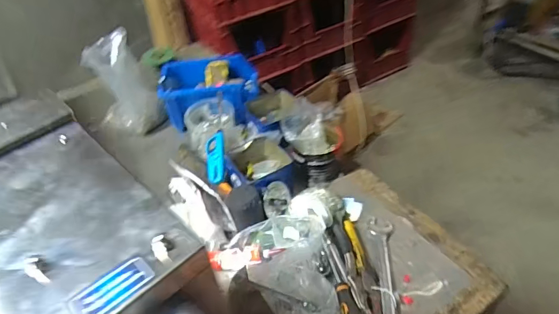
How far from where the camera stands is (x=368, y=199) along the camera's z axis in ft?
2.975

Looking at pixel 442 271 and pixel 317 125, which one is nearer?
pixel 442 271

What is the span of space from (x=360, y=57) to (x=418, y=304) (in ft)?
6.700

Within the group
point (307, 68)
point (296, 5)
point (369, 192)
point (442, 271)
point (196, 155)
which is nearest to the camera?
point (442, 271)

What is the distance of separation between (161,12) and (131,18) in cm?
27.1

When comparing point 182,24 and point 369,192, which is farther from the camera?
point 182,24

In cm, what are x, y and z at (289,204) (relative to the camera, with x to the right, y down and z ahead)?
(2.2, 9.9, 87.3)

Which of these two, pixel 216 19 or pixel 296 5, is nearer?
pixel 216 19

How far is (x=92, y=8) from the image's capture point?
2043mm

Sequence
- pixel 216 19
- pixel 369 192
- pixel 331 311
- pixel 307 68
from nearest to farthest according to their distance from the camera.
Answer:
1. pixel 331 311
2. pixel 369 192
3. pixel 216 19
4. pixel 307 68

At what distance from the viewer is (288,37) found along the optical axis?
208.9cm

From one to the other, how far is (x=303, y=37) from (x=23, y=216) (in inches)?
76.53

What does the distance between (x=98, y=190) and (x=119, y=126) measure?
0.928m

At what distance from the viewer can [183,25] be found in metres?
2.103

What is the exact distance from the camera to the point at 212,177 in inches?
36.04

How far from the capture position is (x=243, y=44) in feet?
6.616

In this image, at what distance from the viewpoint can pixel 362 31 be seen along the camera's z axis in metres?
2.446

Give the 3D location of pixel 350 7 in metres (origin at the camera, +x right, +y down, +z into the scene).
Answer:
(0.343, -0.718, 2.023)

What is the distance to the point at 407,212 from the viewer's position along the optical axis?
87.4 centimetres

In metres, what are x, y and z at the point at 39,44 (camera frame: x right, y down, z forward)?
(-1.076, -0.504, 1.886)

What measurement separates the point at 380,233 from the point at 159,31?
5.475 ft

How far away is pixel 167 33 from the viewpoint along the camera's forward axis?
2104 mm

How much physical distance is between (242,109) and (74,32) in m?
1.383
